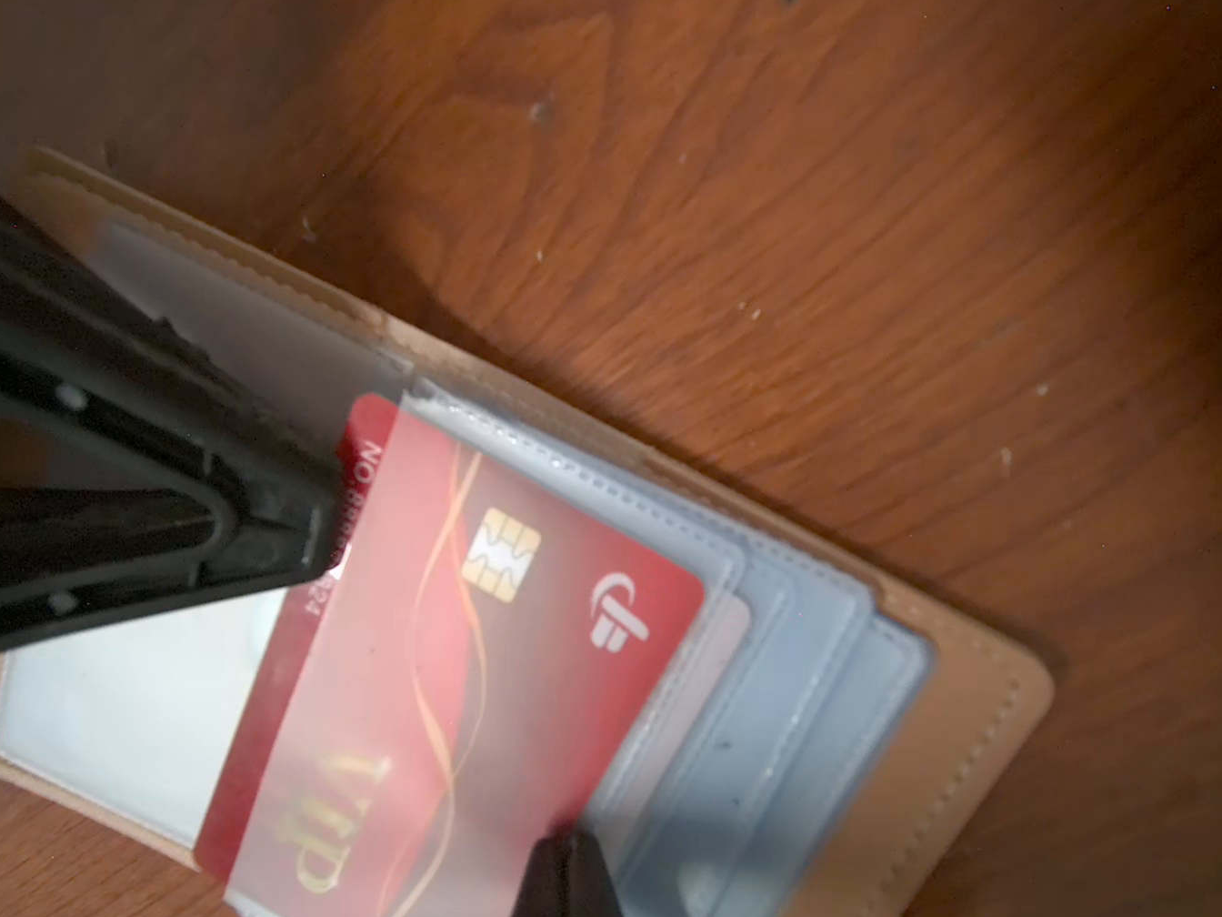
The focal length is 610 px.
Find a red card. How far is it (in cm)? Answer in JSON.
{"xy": [499, 639], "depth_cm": 8.7}
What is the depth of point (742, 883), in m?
0.089
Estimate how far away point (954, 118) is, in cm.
7.4
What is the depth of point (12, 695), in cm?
11.0
